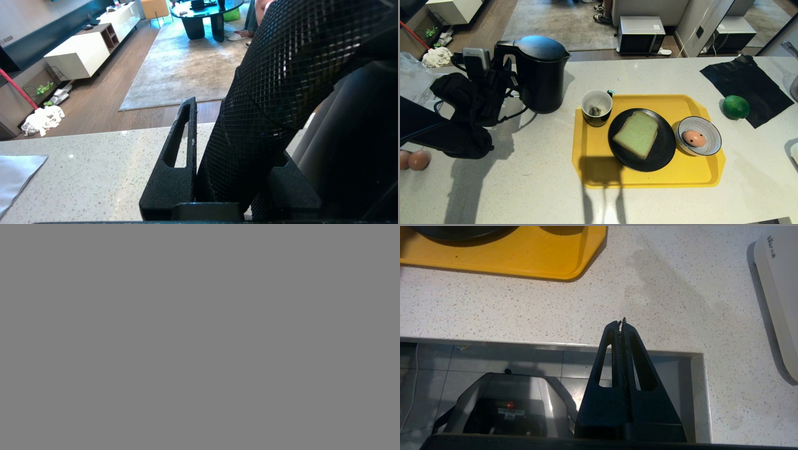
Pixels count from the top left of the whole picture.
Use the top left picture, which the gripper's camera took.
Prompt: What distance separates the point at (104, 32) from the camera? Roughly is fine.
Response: 261 centimeters

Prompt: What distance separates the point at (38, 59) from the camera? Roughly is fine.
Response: 207 centimeters

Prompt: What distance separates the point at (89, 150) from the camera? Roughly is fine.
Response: 34 centimeters

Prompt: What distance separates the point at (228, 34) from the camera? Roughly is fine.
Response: 272 centimeters

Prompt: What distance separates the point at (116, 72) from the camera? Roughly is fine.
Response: 246 centimeters

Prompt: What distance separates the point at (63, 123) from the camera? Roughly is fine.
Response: 184 centimeters

